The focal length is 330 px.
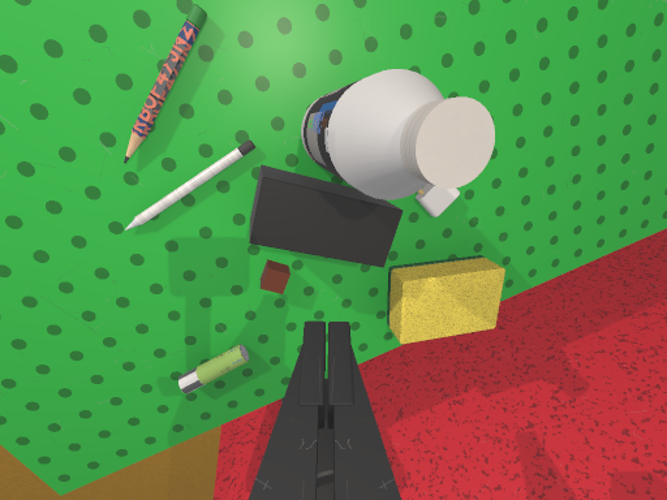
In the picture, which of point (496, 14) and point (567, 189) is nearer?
point (496, 14)

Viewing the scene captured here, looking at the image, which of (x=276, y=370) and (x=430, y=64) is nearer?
(x=430, y=64)

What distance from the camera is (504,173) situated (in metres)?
0.323

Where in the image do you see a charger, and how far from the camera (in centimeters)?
[437, 198], 30.1 centimeters

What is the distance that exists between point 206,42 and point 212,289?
19.6cm

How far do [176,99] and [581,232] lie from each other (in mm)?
425

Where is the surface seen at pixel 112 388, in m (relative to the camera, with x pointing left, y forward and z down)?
(0.209, 0.311, 0.131)

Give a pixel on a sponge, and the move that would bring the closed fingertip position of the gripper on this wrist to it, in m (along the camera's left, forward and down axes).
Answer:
[443, 297], offset (-0.107, 0.176, 0.010)

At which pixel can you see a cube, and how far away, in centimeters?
(275, 276), 28.6 centimeters

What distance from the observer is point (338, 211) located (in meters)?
0.226

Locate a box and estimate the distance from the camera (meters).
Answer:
(321, 219), 0.225 meters

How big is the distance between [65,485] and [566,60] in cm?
63.7

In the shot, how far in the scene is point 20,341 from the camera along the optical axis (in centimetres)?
27.8

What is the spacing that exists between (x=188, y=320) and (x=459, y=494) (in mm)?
494

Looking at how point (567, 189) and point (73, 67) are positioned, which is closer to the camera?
point (73, 67)

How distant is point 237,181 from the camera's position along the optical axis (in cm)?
27.1

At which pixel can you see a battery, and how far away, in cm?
[212, 369], 30.9 cm

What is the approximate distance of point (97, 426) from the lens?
32.2cm

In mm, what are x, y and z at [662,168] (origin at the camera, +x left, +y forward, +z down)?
(-364, 364, -90)

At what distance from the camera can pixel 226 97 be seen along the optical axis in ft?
0.814

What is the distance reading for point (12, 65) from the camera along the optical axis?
21.5 cm

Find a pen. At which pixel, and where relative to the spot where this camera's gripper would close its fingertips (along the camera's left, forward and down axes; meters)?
(192,184), offset (0.108, 0.121, -0.086)

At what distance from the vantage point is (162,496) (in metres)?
1.252
